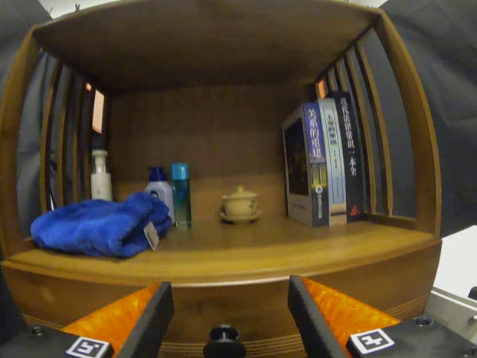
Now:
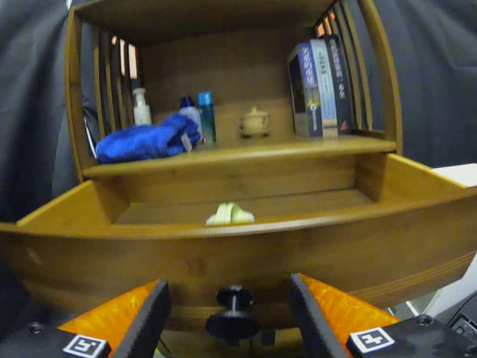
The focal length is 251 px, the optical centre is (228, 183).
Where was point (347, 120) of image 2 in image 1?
[359, 203]
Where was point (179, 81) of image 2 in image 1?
[151, 146]
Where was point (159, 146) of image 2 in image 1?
[110, 243]
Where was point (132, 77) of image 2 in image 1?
[95, 133]
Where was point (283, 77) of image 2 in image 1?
[276, 146]
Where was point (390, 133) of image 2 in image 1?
[424, 221]
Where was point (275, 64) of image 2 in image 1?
[266, 129]
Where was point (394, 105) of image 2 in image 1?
[436, 187]
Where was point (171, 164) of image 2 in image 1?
[126, 277]
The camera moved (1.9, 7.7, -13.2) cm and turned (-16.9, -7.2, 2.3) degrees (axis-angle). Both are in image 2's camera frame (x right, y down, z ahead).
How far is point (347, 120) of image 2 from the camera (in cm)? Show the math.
Match in image 1: (359, 203)
Lens distortion: too large to triangulate
Depth ~ 50.8 cm
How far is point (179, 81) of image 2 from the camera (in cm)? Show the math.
Match in image 1: (151, 146)
Lens distortion: too large to triangulate
Depth ~ 69.1 cm
